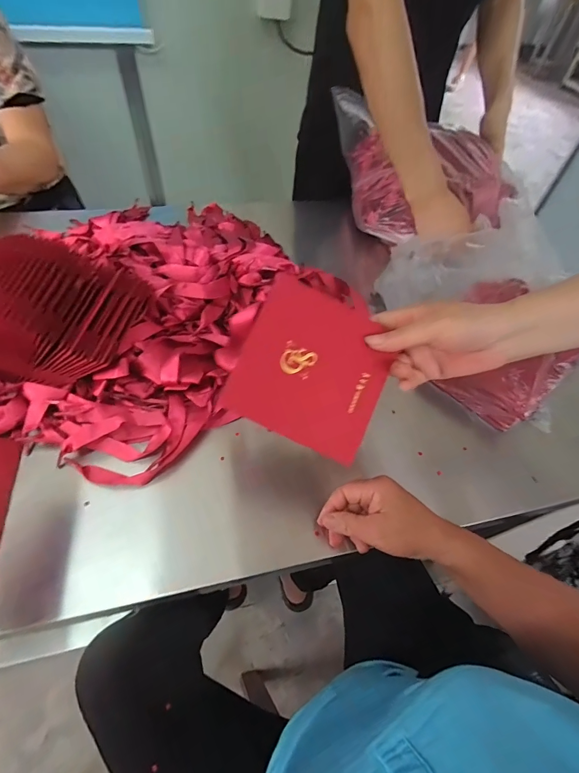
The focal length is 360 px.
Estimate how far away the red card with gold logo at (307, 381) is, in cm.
34.3
